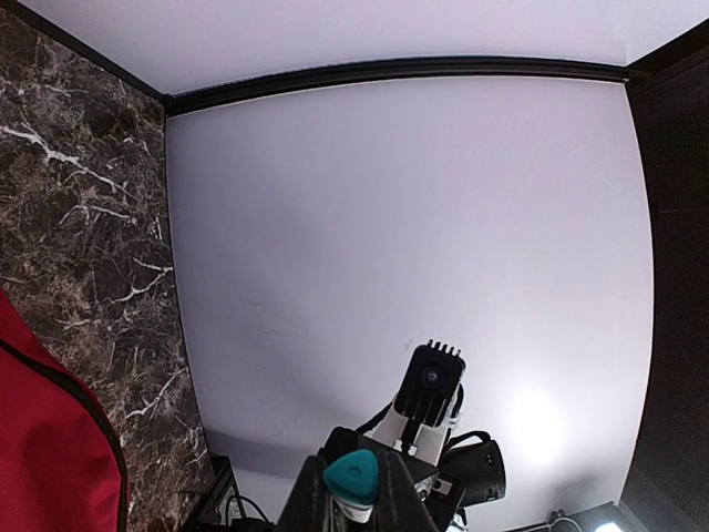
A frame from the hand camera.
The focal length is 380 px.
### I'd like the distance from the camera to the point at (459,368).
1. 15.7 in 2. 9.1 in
2

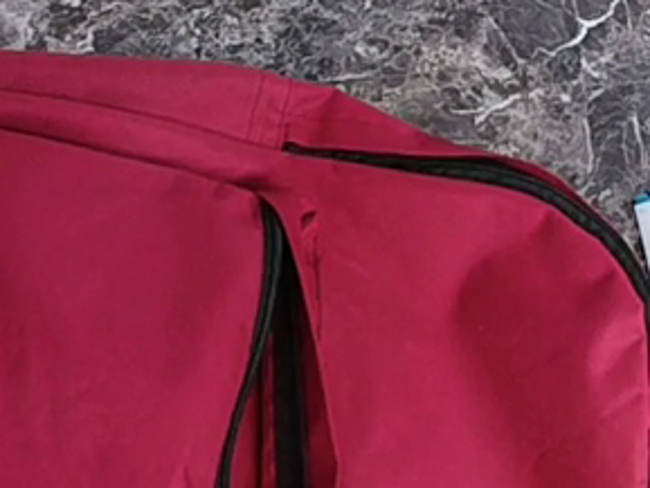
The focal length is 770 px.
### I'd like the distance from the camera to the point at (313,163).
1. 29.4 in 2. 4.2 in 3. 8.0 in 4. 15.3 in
4

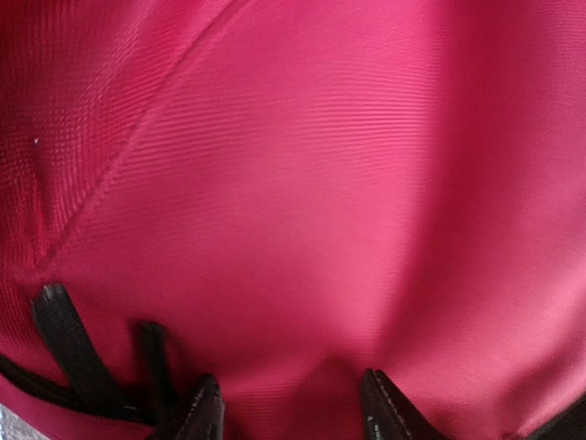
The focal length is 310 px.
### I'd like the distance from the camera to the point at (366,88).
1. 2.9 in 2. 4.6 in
1

